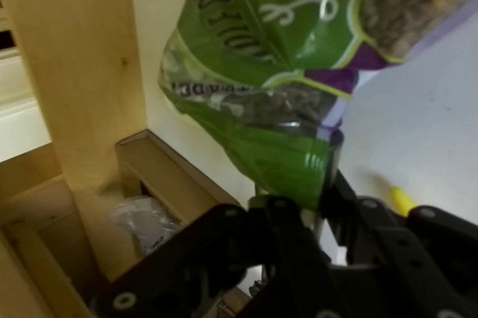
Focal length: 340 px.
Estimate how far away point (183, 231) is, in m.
0.109
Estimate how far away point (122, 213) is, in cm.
33.2
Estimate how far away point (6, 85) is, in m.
1.403
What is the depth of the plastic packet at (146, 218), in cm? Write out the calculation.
True size ≈ 4.1 cm
Endpoints: (132, 233), (161, 205)
Apparent size = sqrt((161 - 132)^2 + (233 - 205)^2) = 40 px
Depth = focal length * true size / apparent size = 340 * 4.1 / 40 = 34.8 cm
